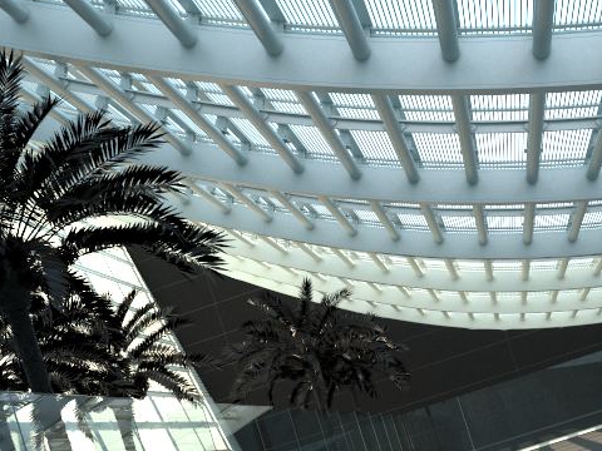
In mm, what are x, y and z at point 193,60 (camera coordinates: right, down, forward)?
(-1138, -1739, 12619)

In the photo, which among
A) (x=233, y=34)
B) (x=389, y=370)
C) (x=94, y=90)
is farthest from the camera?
(x=389, y=370)

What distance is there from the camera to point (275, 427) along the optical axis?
1872cm

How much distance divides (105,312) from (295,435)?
6.27m

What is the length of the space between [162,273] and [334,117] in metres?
30.2

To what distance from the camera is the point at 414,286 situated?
98.6 feet

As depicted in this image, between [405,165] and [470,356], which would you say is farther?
[470,356]

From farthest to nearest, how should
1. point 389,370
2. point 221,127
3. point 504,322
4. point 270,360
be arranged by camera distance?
point 504,322, point 389,370, point 270,360, point 221,127

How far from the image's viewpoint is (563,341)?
41.3 m

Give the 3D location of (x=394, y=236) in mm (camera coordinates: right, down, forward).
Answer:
(1995, 228, 23665)

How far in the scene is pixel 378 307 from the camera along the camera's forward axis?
139ft

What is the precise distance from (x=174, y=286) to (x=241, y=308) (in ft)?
9.37

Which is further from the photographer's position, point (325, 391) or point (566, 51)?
point (325, 391)

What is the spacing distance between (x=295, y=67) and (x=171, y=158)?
695cm

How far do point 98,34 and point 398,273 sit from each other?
60.0 ft

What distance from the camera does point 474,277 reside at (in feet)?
97.7

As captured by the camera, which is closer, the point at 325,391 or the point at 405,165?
the point at 405,165

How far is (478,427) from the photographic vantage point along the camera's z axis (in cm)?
4009

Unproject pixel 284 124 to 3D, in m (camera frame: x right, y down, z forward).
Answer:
(-0.23, -1.47, 17.12)

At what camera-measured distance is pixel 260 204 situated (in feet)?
82.9

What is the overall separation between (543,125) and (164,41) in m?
5.23

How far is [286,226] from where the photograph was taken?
24.7 metres

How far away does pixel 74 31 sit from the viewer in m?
12.9
